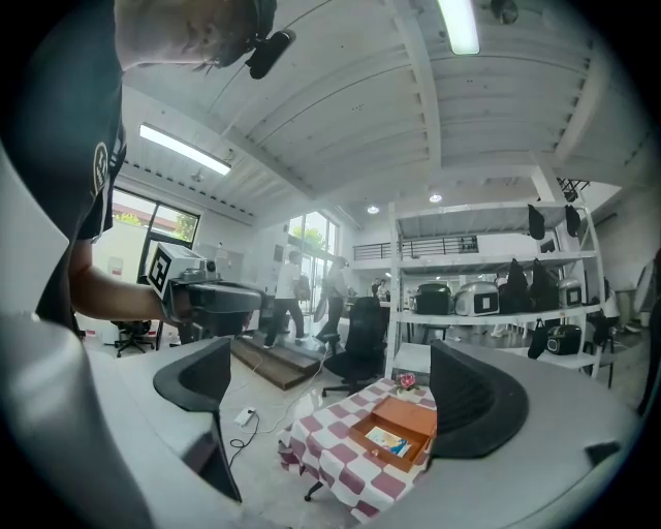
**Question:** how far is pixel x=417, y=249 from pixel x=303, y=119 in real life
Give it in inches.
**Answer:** 242 inches

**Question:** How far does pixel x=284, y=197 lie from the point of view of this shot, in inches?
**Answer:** 109 inches

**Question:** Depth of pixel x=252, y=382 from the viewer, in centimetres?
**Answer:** 150 centimetres

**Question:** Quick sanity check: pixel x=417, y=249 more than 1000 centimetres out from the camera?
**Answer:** No

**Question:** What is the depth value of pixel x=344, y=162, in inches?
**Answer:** 75 inches

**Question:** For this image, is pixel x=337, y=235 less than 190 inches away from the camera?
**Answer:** No

